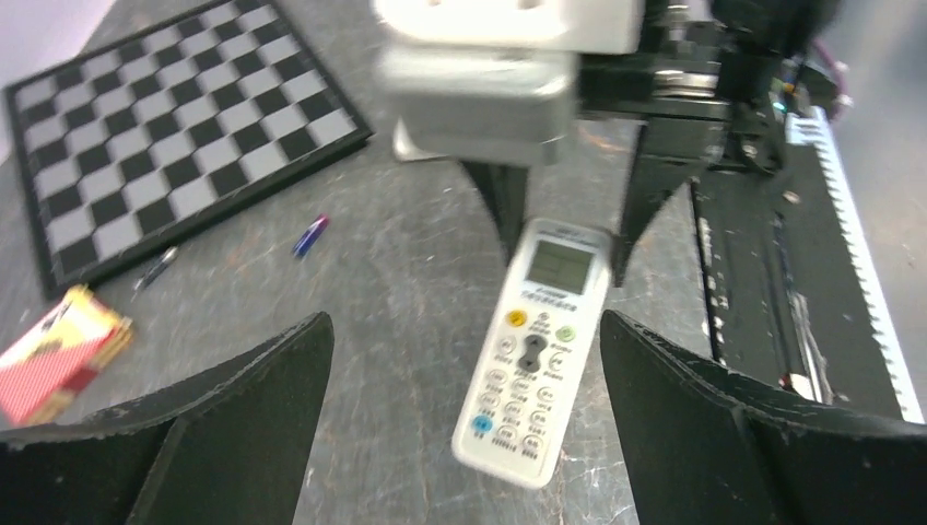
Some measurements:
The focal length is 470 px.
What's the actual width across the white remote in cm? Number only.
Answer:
4.8
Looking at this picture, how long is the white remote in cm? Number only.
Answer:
12.6
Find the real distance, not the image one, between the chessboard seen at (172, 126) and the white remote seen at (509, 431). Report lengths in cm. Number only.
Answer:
46.6
